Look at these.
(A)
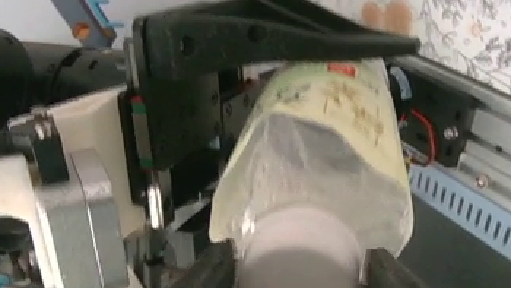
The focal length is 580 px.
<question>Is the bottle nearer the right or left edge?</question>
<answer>right</answer>
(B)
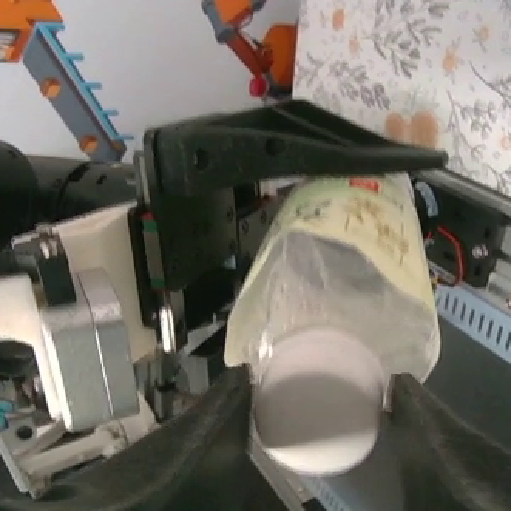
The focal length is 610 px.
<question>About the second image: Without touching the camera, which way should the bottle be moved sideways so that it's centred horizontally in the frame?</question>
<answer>left</answer>
